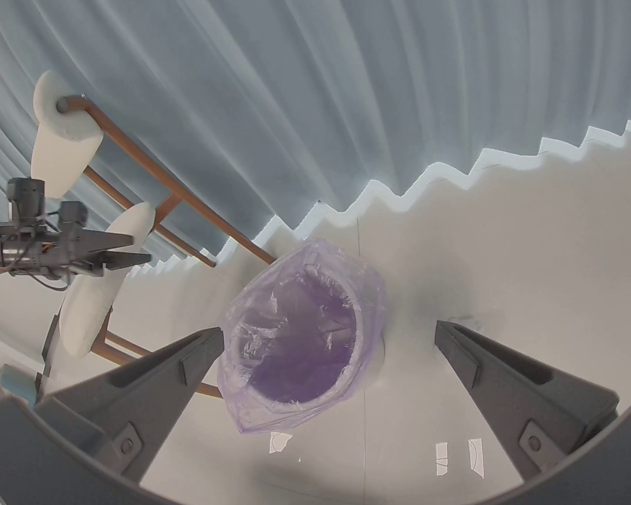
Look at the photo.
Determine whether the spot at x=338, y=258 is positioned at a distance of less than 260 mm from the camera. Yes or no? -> no
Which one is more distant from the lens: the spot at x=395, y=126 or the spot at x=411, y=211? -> The spot at x=411, y=211, I'd say.
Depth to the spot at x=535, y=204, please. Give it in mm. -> Somewhere near 449 mm.
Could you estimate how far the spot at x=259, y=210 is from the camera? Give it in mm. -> 803 mm.
